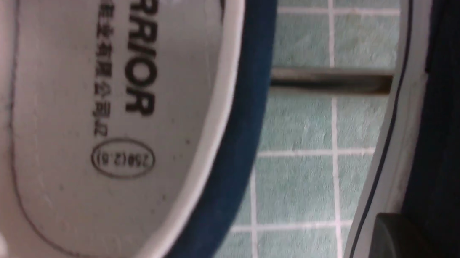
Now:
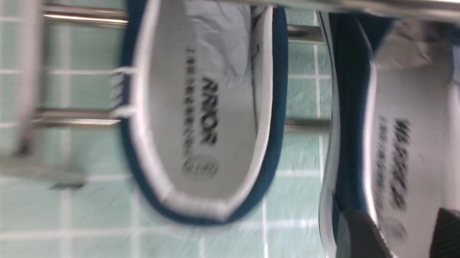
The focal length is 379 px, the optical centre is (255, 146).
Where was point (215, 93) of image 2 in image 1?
[153, 18]
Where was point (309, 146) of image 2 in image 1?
[317, 115]
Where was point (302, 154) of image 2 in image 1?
[307, 126]
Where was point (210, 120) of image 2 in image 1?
[143, 70]
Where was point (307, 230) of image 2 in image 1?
[313, 234]
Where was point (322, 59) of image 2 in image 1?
out of view
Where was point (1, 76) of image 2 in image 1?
out of view
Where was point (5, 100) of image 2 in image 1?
out of view
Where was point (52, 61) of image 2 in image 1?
out of view
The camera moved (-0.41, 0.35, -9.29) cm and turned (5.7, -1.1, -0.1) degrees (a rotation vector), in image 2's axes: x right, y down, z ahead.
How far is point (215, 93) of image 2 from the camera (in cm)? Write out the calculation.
Match in image 1: (153, 18)
Lens distortion: small
With the camera's turn undone = (153, 18) rotated by (-5.7, 1.1, 0.1) degrees = (164, 59)
Disparity in x = 164 − 215 = -51 px
Pixels from centre = 164 − 255 = -91 px
Depth = (focal length × move right − pixels from centre × move ahead) ÷ disparity = (379 × (-0.41) − (-91) × (-9.29)) ÷ (-51) = (-155.39 − 845.39) ÷ (-51) = -1000.78 ÷ (-51) = 19.6 cm
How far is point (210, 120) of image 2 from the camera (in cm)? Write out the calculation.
Match in image 1: (143, 70)
Lens distortion: small
With the camera's turn undone = (143, 70) rotated by (-5.7, 1.1, 0.1) degrees = (153, 109)
Disparity in x = 153 − 210 = -57 px
Pixels from centre = 153 − 255 = -102 px
Depth = (focal length × move right − pixels from centre × move ahead) ÷ disparity = (379 × (-0.41) − (-102) × (-9.29)) ÷ (-57) = (-155.39 − 947.58) ÷ (-57) = -1102.97 ÷ (-57) = 19.4 cm
